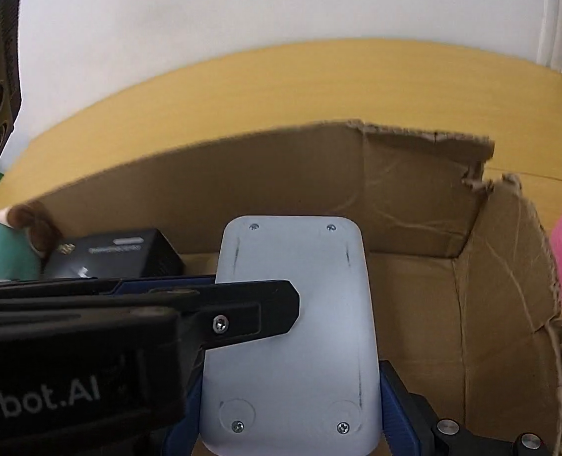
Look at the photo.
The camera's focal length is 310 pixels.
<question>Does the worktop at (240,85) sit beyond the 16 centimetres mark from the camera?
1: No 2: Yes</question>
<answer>2</answer>
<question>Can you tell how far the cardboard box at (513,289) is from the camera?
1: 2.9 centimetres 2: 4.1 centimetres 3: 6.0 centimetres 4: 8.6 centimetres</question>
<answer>4</answer>
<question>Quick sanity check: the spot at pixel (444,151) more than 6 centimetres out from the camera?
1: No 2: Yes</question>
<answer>2</answer>
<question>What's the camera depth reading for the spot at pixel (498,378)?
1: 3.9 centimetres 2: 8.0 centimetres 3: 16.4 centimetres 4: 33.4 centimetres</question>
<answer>2</answer>
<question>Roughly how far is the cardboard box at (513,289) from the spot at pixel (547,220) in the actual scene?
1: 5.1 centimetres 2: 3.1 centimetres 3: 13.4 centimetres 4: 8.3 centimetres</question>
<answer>3</answer>
